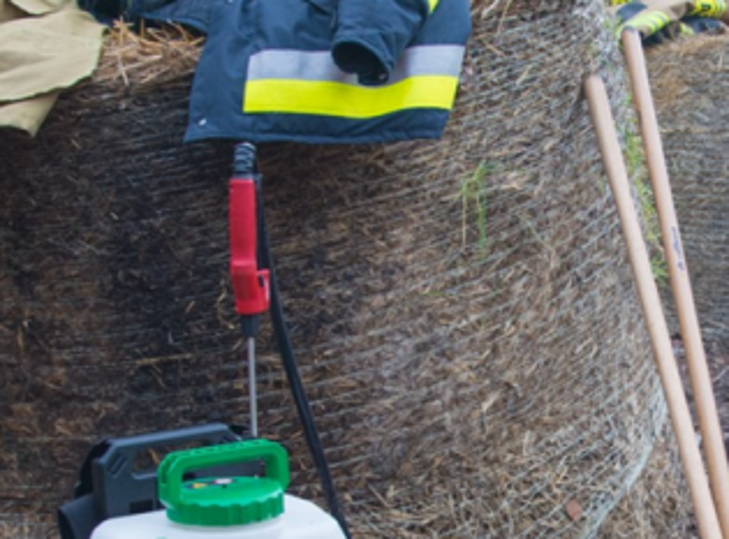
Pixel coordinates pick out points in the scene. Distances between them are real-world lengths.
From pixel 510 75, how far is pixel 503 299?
1.97 ft

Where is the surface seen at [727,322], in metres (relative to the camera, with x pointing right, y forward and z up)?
(2.01, 8.27, -0.29)

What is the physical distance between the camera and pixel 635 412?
4.59 metres

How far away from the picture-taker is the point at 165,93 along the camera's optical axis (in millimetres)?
3750

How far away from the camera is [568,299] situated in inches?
169

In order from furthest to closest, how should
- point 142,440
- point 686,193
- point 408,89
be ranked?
point 686,193 → point 408,89 → point 142,440

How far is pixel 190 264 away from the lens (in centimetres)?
383

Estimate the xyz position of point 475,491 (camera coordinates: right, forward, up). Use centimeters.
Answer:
(30, 408, -61)

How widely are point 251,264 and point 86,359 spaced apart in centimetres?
98

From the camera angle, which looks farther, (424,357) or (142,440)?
(424,357)

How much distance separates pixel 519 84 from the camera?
161 inches

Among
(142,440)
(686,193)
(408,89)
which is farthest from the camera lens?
(686,193)

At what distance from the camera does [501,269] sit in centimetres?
408

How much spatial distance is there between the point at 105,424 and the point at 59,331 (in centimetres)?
27

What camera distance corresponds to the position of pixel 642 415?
4643 millimetres

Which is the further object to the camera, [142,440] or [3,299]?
[3,299]

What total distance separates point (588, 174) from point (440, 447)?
935 mm

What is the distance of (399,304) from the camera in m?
3.93

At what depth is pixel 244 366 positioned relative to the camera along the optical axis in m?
3.88

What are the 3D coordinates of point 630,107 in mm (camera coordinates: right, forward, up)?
(871, 4943, 528)

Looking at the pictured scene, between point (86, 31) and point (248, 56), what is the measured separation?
0.53m

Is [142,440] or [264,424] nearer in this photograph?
[142,440]

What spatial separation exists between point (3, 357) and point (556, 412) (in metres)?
1.53
